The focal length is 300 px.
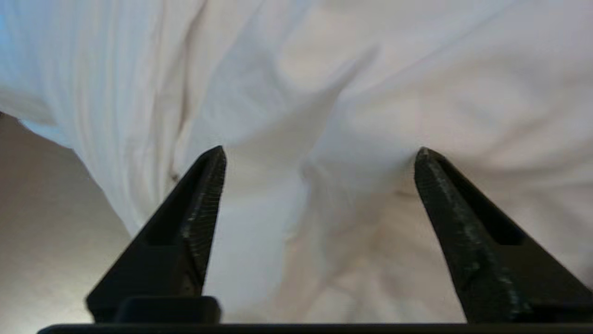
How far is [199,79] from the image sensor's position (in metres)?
0.337

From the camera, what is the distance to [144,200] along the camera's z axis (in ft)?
1.101

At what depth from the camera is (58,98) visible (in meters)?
0.352

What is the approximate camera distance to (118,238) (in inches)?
43.07

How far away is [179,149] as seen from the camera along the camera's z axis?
1.082 feet
